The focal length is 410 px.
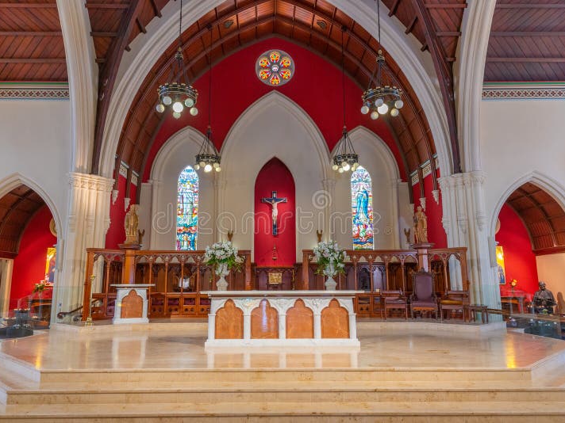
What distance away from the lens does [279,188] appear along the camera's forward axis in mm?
15924

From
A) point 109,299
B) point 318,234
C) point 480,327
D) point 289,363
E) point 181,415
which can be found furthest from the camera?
point 318,234

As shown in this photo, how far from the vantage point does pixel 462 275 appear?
10.2 meters

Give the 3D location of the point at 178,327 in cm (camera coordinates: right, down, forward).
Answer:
(-225, 252, 890)

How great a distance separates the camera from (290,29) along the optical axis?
15216 mm

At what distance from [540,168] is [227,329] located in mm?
10064

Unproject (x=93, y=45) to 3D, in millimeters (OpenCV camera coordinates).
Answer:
(-5010, -4399, 10798)

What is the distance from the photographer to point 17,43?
11.2 metres

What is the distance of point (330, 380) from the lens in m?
4.79

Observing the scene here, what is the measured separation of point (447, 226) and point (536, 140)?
147 inches

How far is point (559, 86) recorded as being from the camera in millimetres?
12113

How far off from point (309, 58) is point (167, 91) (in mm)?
9599

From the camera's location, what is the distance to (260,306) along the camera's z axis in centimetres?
683

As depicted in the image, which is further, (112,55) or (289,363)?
(112,55)

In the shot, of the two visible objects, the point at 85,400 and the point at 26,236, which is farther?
the point at 26,236

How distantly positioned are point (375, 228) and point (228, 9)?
9.08 metres

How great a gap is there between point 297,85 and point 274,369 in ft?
42.3

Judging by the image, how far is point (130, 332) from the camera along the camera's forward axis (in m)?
8.58

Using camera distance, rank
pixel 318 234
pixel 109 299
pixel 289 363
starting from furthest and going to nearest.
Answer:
pixel 318 234
pixel 109 299
pixel 289 363

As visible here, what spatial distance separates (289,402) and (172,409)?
1.22m

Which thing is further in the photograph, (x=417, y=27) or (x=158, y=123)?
(x=158, y=123)

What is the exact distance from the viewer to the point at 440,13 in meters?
10.4

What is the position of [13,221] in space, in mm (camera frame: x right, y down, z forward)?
(-9789, 361, 14795)
